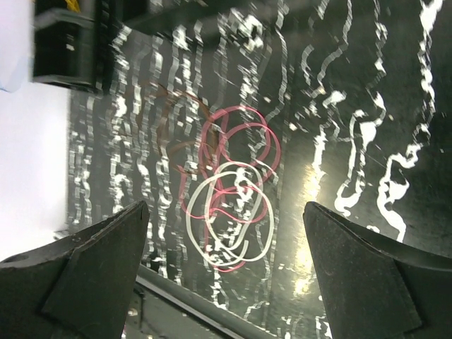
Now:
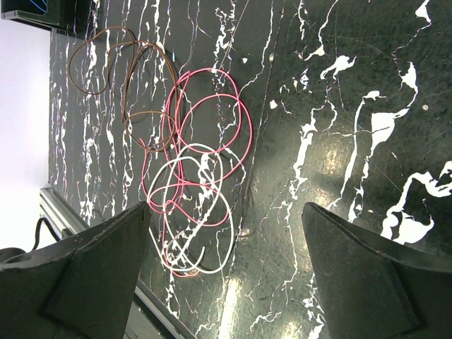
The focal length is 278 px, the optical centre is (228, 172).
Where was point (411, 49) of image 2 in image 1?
[377, 87]
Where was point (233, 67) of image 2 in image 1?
[259, 105]
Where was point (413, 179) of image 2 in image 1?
[392, 159]
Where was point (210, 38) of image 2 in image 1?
[236, 86]
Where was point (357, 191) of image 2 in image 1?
[360, 174]
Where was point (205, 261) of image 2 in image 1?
[249, 252]
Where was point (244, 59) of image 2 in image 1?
[268, 100]
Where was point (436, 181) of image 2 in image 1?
[405, 159]
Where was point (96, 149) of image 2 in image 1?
[127, 182]
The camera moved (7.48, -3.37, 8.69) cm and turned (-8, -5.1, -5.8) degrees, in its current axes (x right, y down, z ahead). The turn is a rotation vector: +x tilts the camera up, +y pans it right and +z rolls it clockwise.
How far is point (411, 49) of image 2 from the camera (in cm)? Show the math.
In image 1: (377, 87)
Lens distortion: small
Corrected for the turn = (377, 87) rotated by (8, 5.1, 5.8) degrees = (431, 55)
Parallax in x = 431 − 411 = 20 px
Pixels from centre = 431 − 228 = 203 px
Depth = (focal length × move right − pixels from centre × move ahead) / parallax = (278 × 7.48 − 203 × 8.69) / 20 = (2079.44 − 1764.07) / 20 = 315.37 / 20 = 15.8 cm
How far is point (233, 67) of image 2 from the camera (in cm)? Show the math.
In image 1: (259, 105)
Lens distortion: small
Corrected for the turn = (259, 105) rotated by (8, 5.1, 5.8) degrees = (295, 66)
Parallax in x = 295 − 233 = 62 px
Pixels from centre = 295 − 228 = 67 px
Depth = (focal length × move right − pixels from centre × move ahead) / parallax = (278 × 7.48 − 67 × 8.69) / 62 = (2079.44 − 582.23) / 62 = 1497.21 / 62 = 24.1 cm
